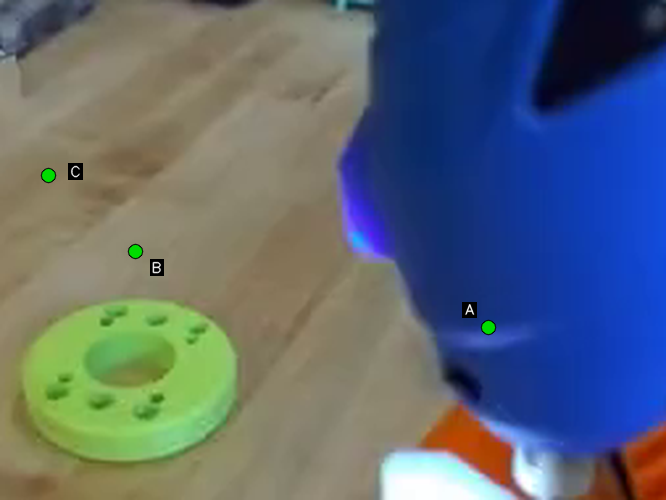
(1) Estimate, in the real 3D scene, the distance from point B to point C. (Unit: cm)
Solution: approx. 10.0 cm
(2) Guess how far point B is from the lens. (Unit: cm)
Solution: approx. 50.5 cm
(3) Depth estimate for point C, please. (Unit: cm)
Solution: approx. 56.9 cm
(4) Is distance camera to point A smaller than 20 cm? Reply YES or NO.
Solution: YES
